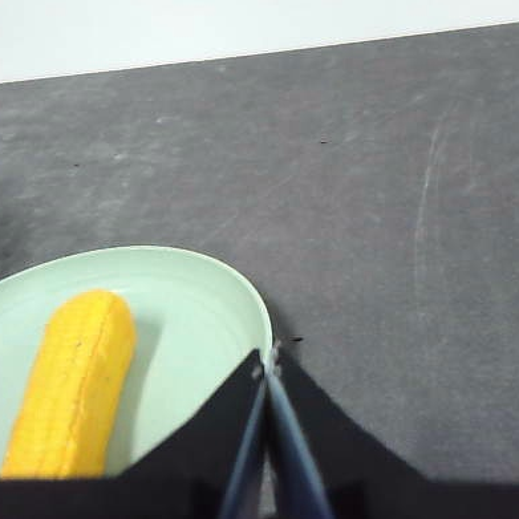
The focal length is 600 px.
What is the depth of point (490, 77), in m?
0.569
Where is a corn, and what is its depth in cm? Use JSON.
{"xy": [67, 416], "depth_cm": 24.0}
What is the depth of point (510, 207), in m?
0.382
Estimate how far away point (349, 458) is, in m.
0.084
